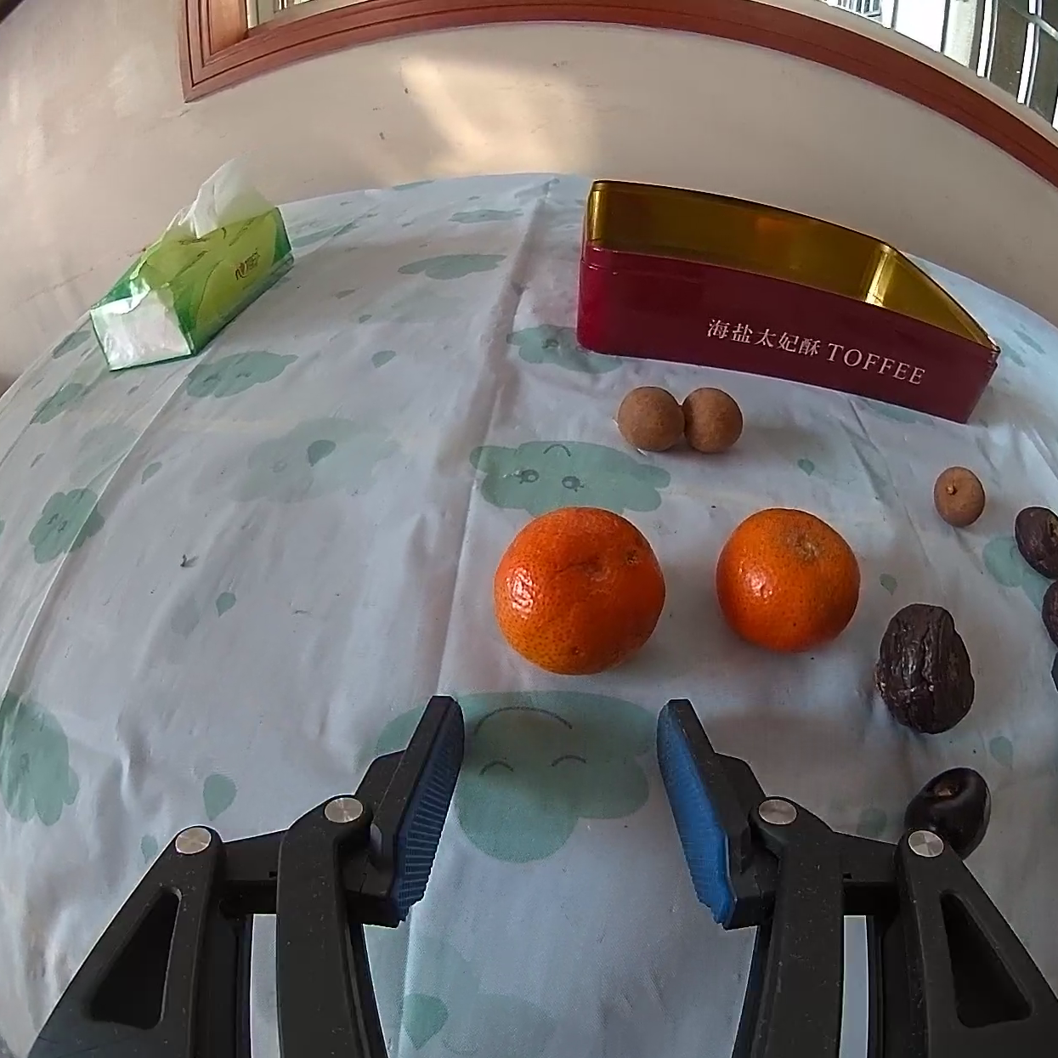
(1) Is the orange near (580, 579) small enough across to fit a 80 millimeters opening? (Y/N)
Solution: Y
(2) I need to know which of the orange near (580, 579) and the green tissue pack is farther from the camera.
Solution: The green tissue pack
